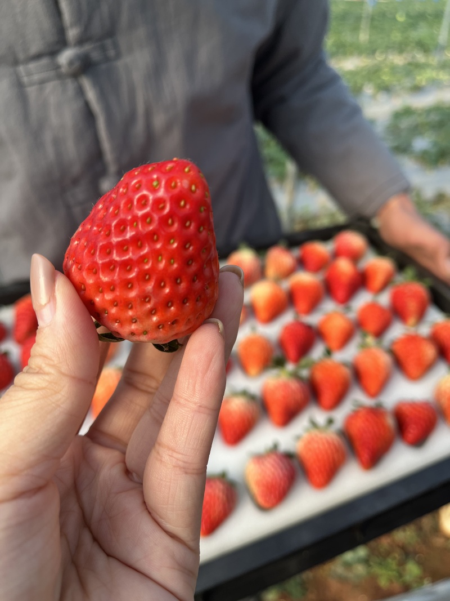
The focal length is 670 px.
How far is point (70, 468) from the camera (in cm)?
37.6
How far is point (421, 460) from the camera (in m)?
0.490
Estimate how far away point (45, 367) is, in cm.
31.8
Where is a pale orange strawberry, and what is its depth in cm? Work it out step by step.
Pixel: (320, 454)
Endpoints: (320, 426), (321, 487)
Size in pixels = √((321 − 320)² + (487 − 426)²) = 61 px
True size ≈ 4.4 cm
Depth = focal length × true size / size in pixels = 670 × 4.4 / 61 = 48.3 cm
